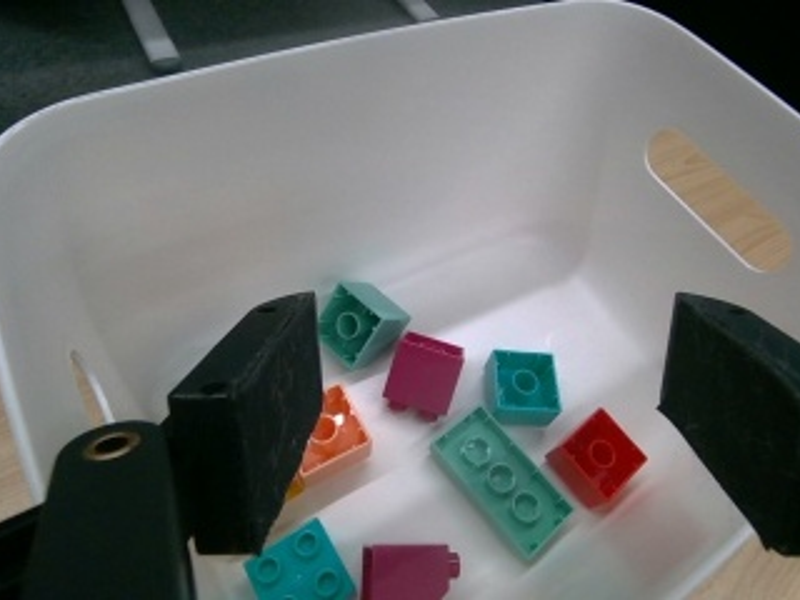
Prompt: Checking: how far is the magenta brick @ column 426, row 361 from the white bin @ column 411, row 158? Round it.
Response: 9 centimeters

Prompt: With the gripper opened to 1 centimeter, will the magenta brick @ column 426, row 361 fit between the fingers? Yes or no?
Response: No

